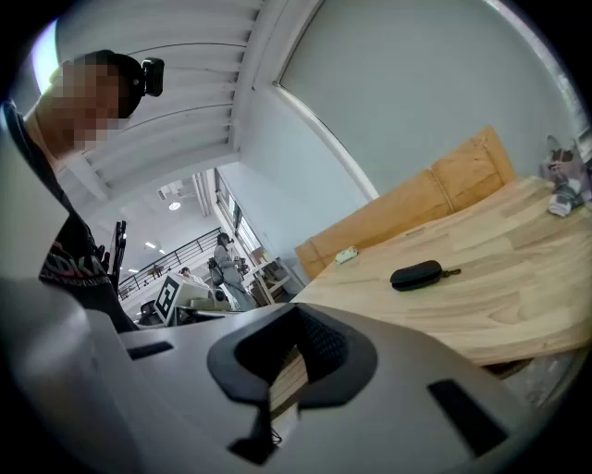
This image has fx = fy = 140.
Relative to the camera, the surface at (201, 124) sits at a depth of 127 cm.
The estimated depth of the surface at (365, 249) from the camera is 92 cm.
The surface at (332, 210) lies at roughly 117 cm from the camera.
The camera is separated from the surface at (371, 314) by 37 cm.
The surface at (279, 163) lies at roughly 139 cm from the camera.
